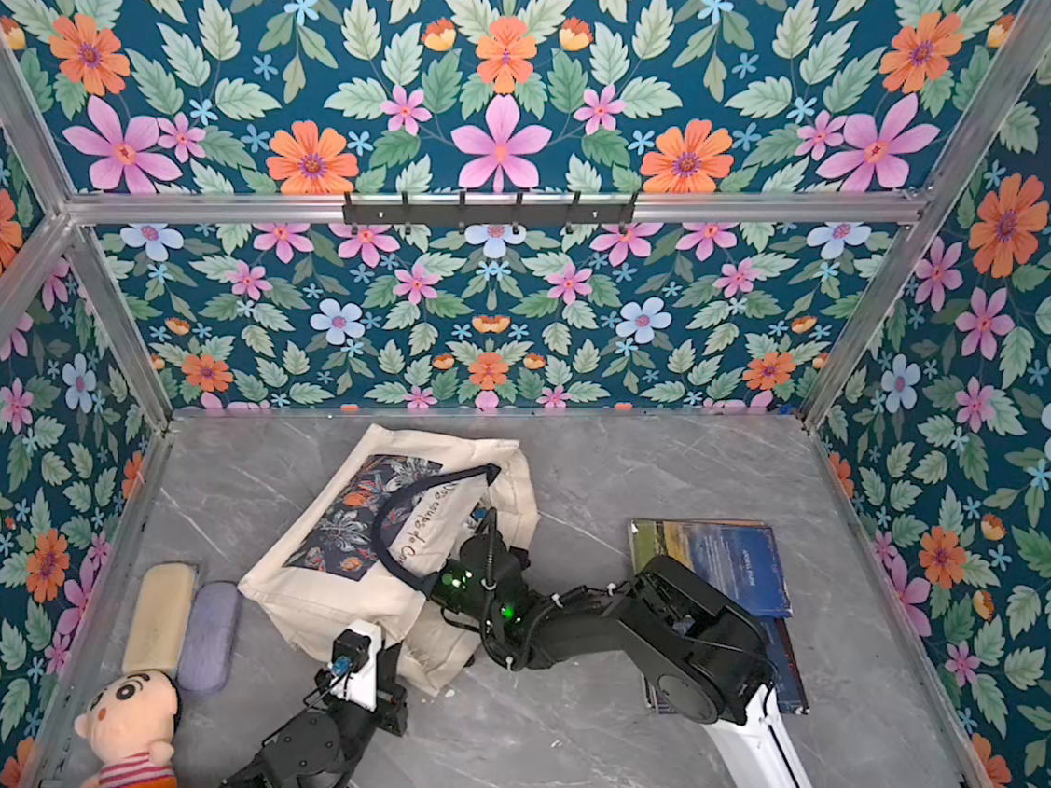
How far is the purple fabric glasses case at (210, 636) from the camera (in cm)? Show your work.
Actual size ~ 16.1 cm
Opposite edges: (198, 694), (221, 578)
Apparent size = sqrt((221 - 198)**2 + (694 - 578)**2) = 118 px
Focal length ~ 680 px
Depth = focal length * actual size / apparent size = 680 * 16.1 / 118 = 92.8 cm
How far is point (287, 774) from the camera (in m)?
0.598
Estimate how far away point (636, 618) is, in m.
0.593
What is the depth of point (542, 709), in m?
0.893
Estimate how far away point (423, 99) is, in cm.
84.9
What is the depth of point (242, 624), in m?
0.972
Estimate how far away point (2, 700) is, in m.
0.856
